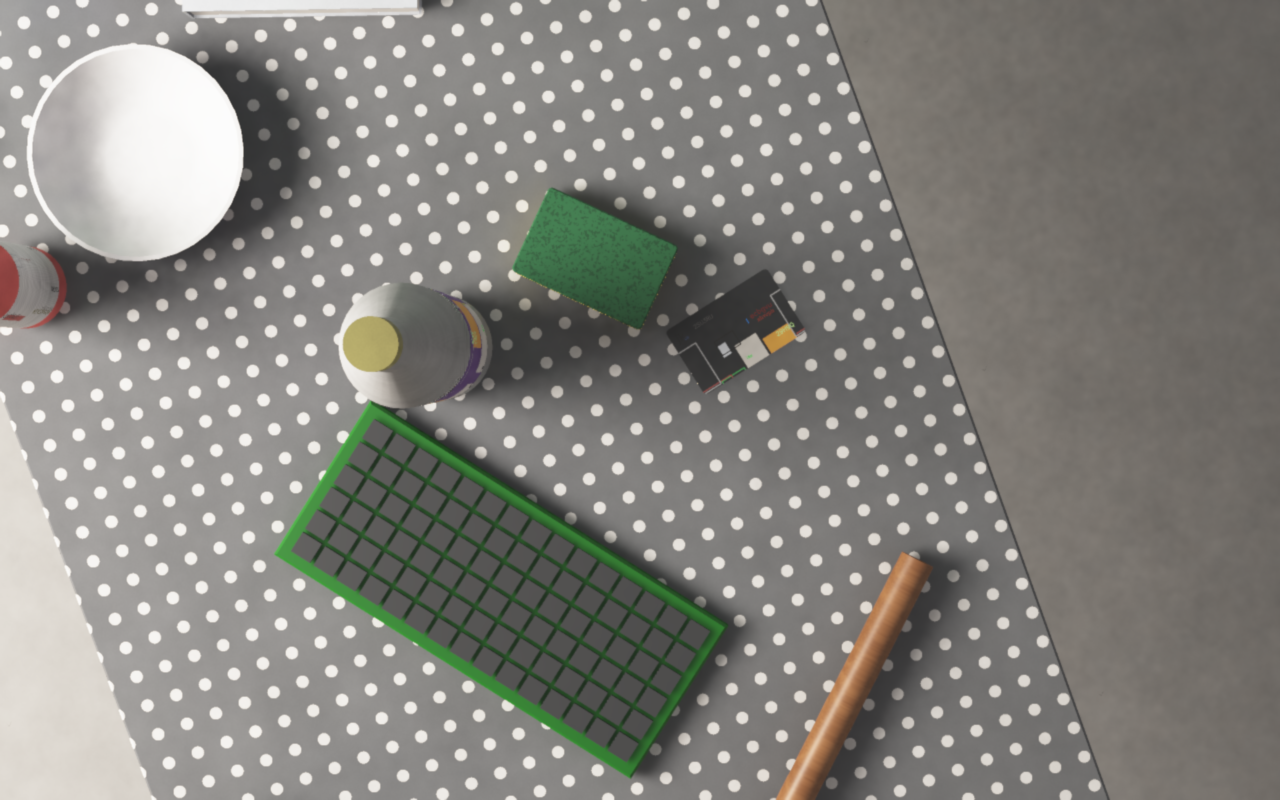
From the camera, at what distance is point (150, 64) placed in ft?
3.76

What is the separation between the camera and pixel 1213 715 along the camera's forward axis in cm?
185.7

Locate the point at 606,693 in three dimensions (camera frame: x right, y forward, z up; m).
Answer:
(-0.024, 1.165, -0.209)

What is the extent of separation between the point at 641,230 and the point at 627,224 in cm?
1.1

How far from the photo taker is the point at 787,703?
1183 mm

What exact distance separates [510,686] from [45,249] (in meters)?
0.46

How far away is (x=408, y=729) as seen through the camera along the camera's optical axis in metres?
1.18

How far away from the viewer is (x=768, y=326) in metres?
1.18

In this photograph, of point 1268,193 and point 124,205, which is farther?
point 1268,193

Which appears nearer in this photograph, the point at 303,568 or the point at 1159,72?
the point at 303,568

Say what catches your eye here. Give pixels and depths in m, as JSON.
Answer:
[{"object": "bottle", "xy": [413, 346], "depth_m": 0.929}, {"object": "sponge", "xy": [594, 258], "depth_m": 1.149}]

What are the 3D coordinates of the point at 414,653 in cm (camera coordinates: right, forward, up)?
(-16.2, 118.2, -18.3)

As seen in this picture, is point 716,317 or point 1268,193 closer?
point 716,317

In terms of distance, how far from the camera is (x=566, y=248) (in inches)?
45.21

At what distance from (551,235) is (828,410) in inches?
9.22

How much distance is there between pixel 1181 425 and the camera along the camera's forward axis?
184.9 cm

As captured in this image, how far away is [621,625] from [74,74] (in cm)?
54.2

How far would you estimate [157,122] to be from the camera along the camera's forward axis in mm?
1168
